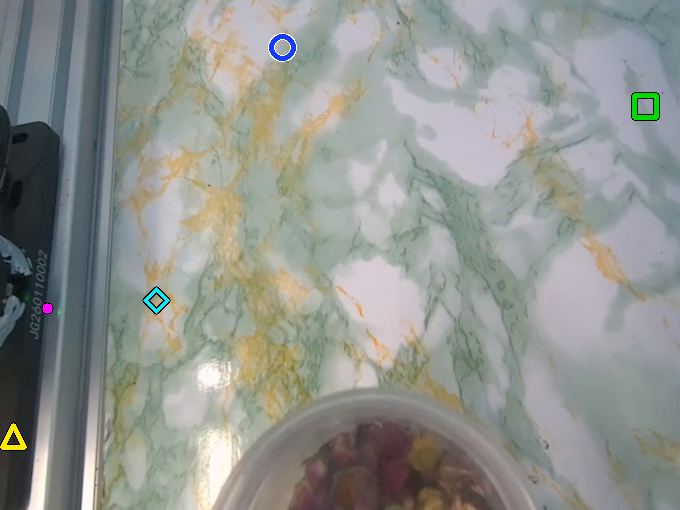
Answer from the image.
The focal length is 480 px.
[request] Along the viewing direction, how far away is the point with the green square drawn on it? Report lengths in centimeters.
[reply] About 25.0 centimeters
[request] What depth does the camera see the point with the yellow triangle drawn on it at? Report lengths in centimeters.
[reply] About 20.9 centimeters
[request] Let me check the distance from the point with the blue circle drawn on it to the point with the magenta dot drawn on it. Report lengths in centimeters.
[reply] About 18.9 centimeters
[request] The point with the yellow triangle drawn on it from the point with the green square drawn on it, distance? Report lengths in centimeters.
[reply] About 34.2 centimeters
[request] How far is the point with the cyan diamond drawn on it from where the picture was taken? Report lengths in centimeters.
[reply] About 23.9 centimeters
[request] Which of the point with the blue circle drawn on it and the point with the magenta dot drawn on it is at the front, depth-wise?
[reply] The point with the magenta dot drawn on it
